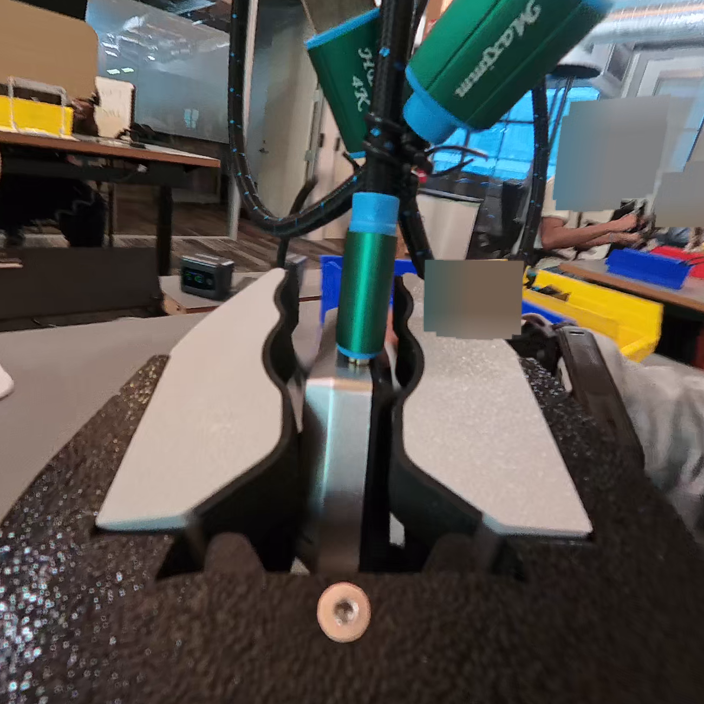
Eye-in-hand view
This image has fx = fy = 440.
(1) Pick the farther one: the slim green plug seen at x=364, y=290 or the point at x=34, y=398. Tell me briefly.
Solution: That's the point at x=34, y=398.
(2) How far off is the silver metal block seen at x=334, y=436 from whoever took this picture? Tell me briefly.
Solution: About 8.6 centimetres from the camera.
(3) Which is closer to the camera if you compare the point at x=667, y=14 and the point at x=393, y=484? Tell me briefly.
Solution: The point at x=393, y=484 is in front.
